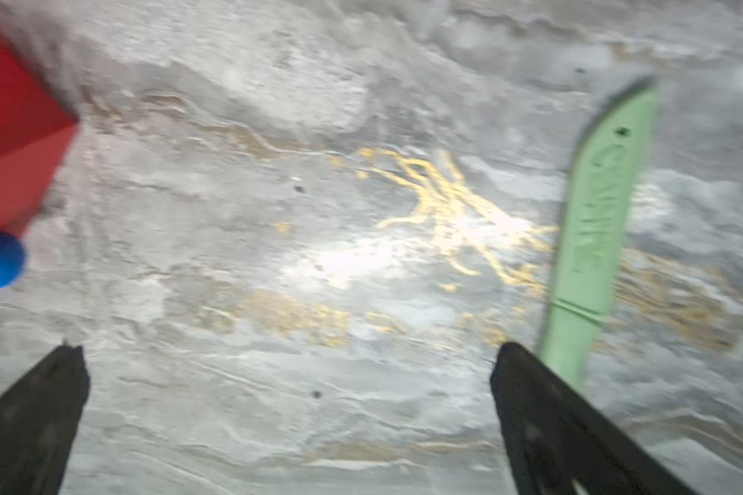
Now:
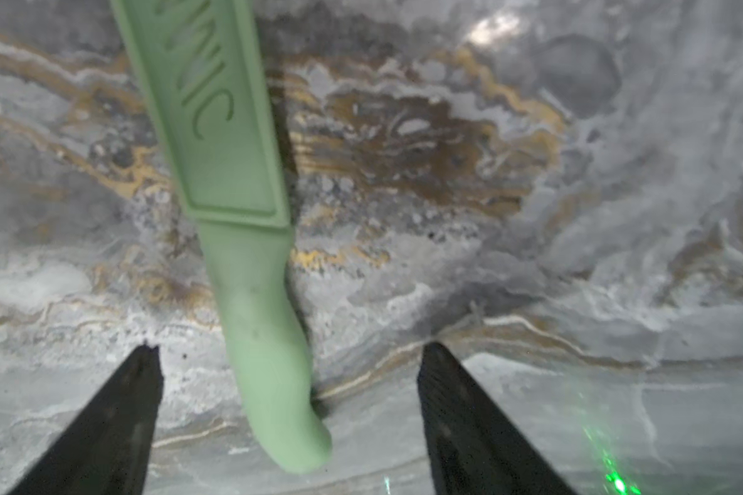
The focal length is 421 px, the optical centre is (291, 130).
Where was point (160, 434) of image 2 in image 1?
[430, 436]
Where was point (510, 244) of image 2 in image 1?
[721, 369]
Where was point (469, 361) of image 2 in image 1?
[677, 442]
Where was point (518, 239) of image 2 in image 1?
[727, 368]
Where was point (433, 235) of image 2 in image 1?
[675, 351]
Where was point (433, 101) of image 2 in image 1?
[694, 284]
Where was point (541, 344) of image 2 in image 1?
[732, 444]
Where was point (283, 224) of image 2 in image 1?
[599, 320]
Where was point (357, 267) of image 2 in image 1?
[623, 357]
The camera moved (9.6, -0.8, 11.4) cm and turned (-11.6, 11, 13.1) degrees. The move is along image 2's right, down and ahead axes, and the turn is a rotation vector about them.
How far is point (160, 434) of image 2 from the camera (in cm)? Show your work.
Match in image 1: (430, 436)
Lens distortion: small, but non-square pixels can throw off triangulation
Estimated depth ≈ 13.7 cm
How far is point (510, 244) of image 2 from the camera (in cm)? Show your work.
Match in image 1: (721, 369)
Lens distortion: small, but non-square pixels can throw off triangulation
Estimated depth ≈ 8.3 cm
